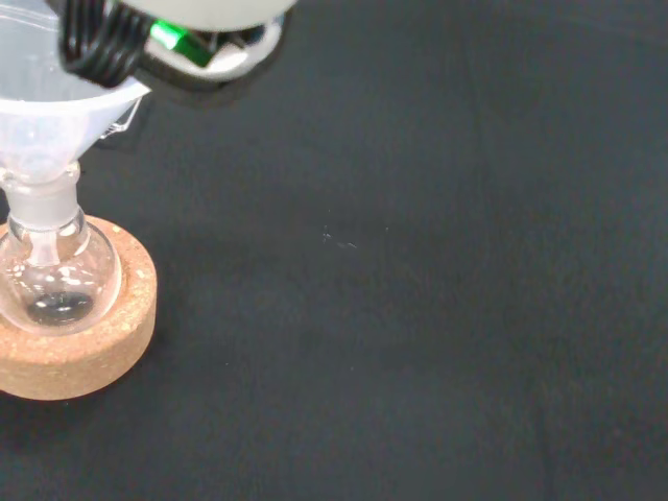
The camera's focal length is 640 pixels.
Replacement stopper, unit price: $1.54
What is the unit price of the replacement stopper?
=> $1.54
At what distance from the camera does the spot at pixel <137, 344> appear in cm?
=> 28.5
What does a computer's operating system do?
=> It manages the computer's hardware and lets other programs run on it.
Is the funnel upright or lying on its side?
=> Upright
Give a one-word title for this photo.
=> Glassware
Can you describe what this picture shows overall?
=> Some lab equipment stands on the left of a dark, mostly bare surface, with a funnel placed in the neck of a clear glass vessel on a round base. Part of a pale device with a black coiled piece and a shiny green part hangs into view at the top.
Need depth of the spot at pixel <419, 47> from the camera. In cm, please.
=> 53.8
